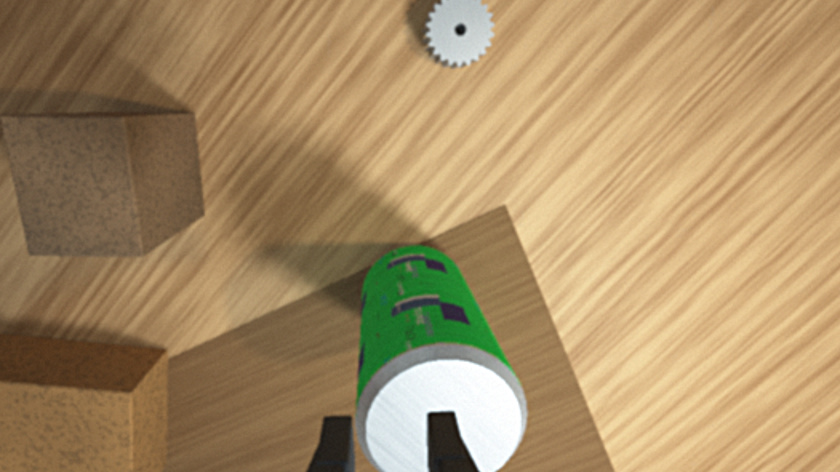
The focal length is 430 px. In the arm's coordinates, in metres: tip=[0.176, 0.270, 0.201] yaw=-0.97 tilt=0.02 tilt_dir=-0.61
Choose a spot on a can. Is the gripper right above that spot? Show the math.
Can: at (429, 368)
Going straight down, the gripper lands at: (379, 244)
Offset right in the picture ~ 0.015 m
Offset up in the picture ~ -0.007 m
Picture right, in the arm's axes = (cos(yaw), sin(yaw)) = (cos(-0.97), sin(-0.97)) = (0.565, -0.825)
Picture up, in the arm's axes = (-sin(yaw), cos(yaw)) = (0.825, 0.565)
Move = offset right * picture right + offset up * picture up = 0.015 * (0.565, -0.825) + (-0.007) * (0.825, 0.565) = (0.003, -0.016) m
New position = tip + move = (0.176, 0.270) + (0.003, -0.016) = (0.179, 0.254) m
Length of the move = sqrt(0.003**2 + (-0.016)**2) = 0.016 m
Lined up (within 0.02 m)? 0.016 < 0.02, so yes
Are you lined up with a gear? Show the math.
Gear: at (468, 24)
Going straight down, the gripper lands at: (379, 244)
Offset right in the picture ~ 0.050 m
Offset up in the picture ~ 0.124 m
Picture right, in the arm's axes = (cos(yaw), sin(yaw)) = (cos(-0.97), sin(-0.97)) = (0.565, -0.825)
Picture up, in the arm's axes = (-sin(yaw), cos(yaw)) = (0.825, 0.565)
Move = offset right * picture right + offset up * picture up = 0.050 * (0.565, -0.825) + 0.124 * (0.825, 0.565) = (0.131, 0.029) m
New position = tip + move = (0.176, 0.270) + (0.131, 0.029) = (0.307, 0.299) m
Length of the move = sqrt(0.131**2 + 0.029**2) = 0.134 m
Lined up (within 0.02 m)? 0.134 >= 0.02, so no
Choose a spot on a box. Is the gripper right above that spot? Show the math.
Box: at (104, 180)
Going straight down, the gripper lands at: (379, 244)
Offset right in the picture ~ -0.114 m
Offset up in the picture ~ 0.058 m
Picture right, in the arm's axes = (cos(yaw), sin(yaw)) = (cos(-0.97), sin(-0.97)) = (0.565, -0.825)
Picture up, in the arm's axes = (-sin(yaw), cos(yaw)) = (0.825, 0.565)
Move = offset right * picture right + offset up * picture up = -0.114 * (0.565, -0.825) + 0.058 * (0.825, 0.565) = (-0.017, 0.127) m
New position = tip + move = (0.176, 0.270) + (-0.017, 0.127) = (0.159, 0.397) m
Length of the move = sqrt((-0.017)**2 + 0.127**2) = 0.128 m
Lined up (within 0.02 m)? 0.128 >= 0.02, so no
